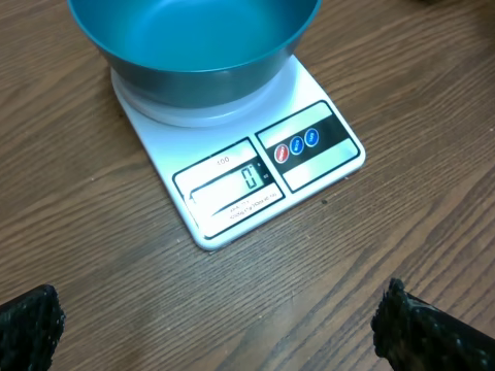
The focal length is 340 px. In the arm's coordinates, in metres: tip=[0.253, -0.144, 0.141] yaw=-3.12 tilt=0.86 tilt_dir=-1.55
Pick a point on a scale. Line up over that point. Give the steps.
Scale: pixel (248, 154)
Spot straight below the gripper: (220, 320)
Gap right in the image ~ 0.019 m
Gap up in the image ~ 0.120 m
Image right, in the arm's axes = (cos(yaw), sin(yaw)) = (cos(-3.12), sin(-3.12)) = (-1.000, -0.022)
Image up, in the arm's axes = (-sin(yaw), cos(yaw)) = (0.022, -1.000)
Move = gap right * image right + gap up * image up = 0.019 * (-1.000, -0.022) + 0.120 * (0.022, -1.000) = (-0.016, -0.120) m
Goal = tip + move = (0.253, -0.144) + (-0.016, -0.120) = (0.237, -0.264) m
Distance to move = sqrt((-0.016)**2 + (-0.120)**2) = 0.121 m
Already lined up (within 0.02 m)? 0.121 >= 0.02, so no
